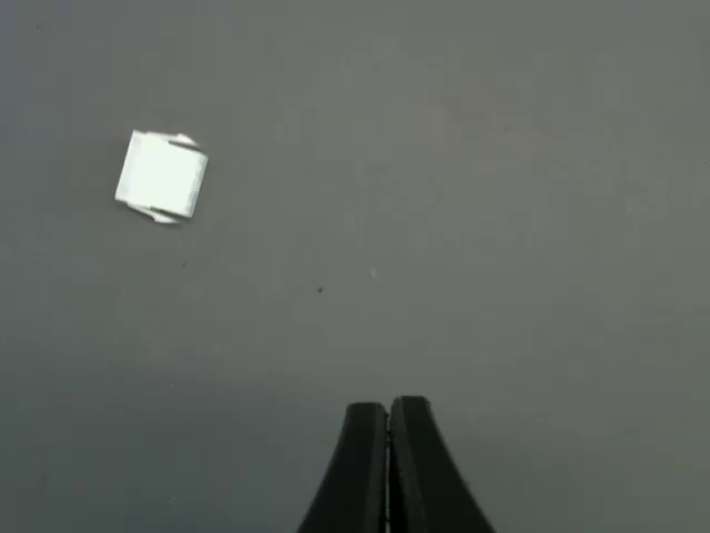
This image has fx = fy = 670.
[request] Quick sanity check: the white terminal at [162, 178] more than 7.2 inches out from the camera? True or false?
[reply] true
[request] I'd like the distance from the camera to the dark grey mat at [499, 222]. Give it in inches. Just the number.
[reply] 9.5
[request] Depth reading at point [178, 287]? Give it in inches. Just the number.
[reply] 9.7
